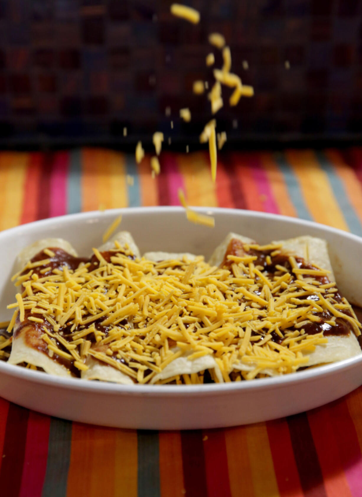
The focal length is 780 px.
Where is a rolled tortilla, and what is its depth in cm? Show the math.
Position in the image: (92, 362)
Edge pixels: (101, 380), (122, 231)
Size in pixels = √((122 − 101)² + (380 − 231)²) = 150 px
Real size ≈ 10.0 cm
Distance from the camera = focal length × real size / size in pixels = 780 × 10.0 / 150 = 52.0 cm
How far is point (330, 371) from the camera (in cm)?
48.4
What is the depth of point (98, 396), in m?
0.481
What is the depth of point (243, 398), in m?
0.483
